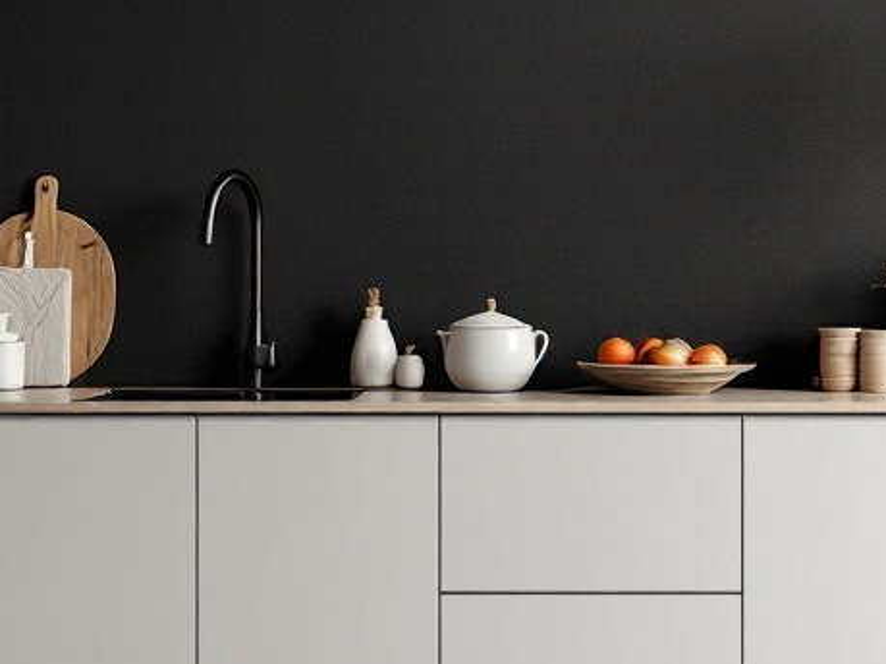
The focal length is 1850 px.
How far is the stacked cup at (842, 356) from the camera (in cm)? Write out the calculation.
Edge pixels: (839, 327), (838, 394)
Physical size ≈ 13.5 cm
Size in the image = √((839 - 838)² + (394 - 327)²) = 67 px
Depth = focal length × physical size / size in the image = 1850 × 13.5 / 67 = 372.8 cm
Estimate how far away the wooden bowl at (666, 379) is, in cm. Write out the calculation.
Edge pixels: (578, 370), (751, 371)
Physical size ≈ 33.9 cm
Size in the image = √((751 - 578)² + (371 - 370)²) = 173 px
Depth = focal length × physical size / size in the image = 1850 × 33.9 / 173 = 362.5 cm
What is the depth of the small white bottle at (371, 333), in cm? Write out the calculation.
Edge pixels: (379, 290), (361, 391)
Physical size ≈ 21.2 cm
Size in the image = √((379 - 361)² + (391 - 290)²) = 103 px
Depth = focal length × physical size / size in the image = 1850 × 21.2 / 103 = 380.8 cm
